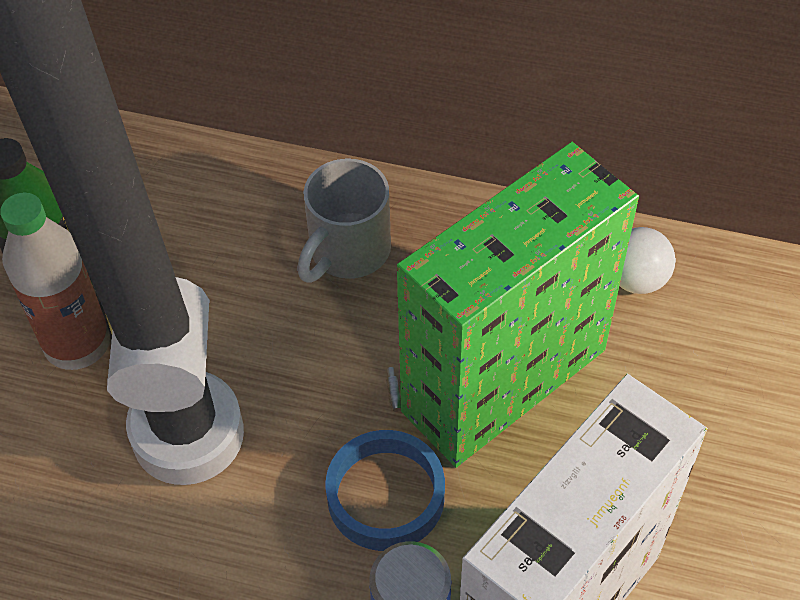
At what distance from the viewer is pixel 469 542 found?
39.04 inches

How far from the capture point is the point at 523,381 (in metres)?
1.00

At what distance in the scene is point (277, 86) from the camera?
7.264 feet

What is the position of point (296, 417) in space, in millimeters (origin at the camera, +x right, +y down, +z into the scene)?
(-84, 96, 1055)

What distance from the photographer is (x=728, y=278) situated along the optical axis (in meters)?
1.12

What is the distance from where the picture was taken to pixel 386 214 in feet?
3.58

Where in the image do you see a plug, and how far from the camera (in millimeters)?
(393,390), 1056 millimeters

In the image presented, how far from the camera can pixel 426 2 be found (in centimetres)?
232.2

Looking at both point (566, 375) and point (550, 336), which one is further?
point (566, 375)

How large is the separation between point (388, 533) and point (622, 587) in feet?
0.58

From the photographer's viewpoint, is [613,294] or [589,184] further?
[613,294]

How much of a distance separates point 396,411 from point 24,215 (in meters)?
0.33

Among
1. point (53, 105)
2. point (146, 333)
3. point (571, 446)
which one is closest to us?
point (53, 105)

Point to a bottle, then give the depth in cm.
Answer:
(52, 285), 98.5 cm

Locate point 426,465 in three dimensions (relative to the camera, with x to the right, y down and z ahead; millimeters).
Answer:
(21, 130, 1015)

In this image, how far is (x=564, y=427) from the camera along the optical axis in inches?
41.17

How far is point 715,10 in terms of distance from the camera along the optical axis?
7.545 feet

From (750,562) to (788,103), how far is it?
1.36 metres

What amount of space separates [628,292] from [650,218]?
8.5 cm
